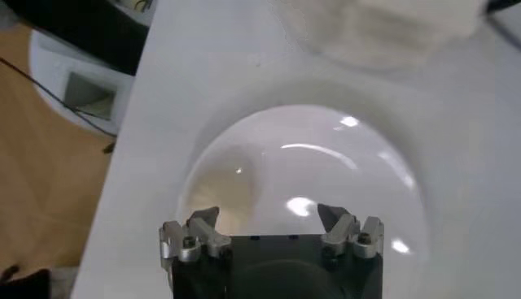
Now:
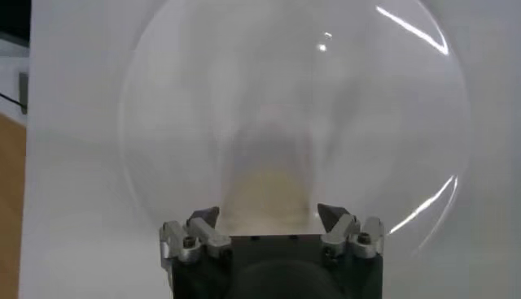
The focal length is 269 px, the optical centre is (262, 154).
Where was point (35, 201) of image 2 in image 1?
[97, 237]
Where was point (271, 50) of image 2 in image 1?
[298, 171]
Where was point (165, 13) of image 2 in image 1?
[229, 132]
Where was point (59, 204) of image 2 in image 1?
[113, 244]
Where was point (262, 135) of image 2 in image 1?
[276, 231]
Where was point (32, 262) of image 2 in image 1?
[83, 283]
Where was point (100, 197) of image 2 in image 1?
[145, 246]
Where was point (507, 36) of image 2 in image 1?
[469, 201]
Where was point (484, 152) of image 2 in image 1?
[434, 282]
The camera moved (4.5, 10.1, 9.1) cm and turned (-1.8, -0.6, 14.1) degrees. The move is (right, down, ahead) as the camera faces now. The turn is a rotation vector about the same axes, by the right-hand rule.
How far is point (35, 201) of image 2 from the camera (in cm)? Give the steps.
In image 1: (97, 237)
Lens distortion: small
Corrected for the turn = (97, 237) rotated by (1.8, 0.6, -14.1) degrees = (126, 264)
Disparity in x = 126 - 35 = 91 px
Pixels from centre = 126 - 262 = -136 px
Depth = (focal length · move right - pixels from centre · move ahead) / disparity = (269 · 4.5 - (-136) · 9.1) / 91 = (1210.5 - (-1237.6)) / 91 = 2448.1 / 91 = 26.9 cm
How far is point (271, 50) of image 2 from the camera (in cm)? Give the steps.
In image 1: (298, 171)
Lens distortion: small
Corrected for the turn = (298, 171) rotated by (1.8, 0.6, -14.1) degrees = (303, 153)
Disparity in y = 153 - 50 = 103 px
Pixels from centre = 153 - 154 = -1 px
Depth = (focal length · move down - pixels from centre · move ahead) / disparity = (269 · 10.1 - (-1) · 9.1) / 103 = (2716.9 - (-9.1)) / 103 = 2726 / 103 = 26.5 cm
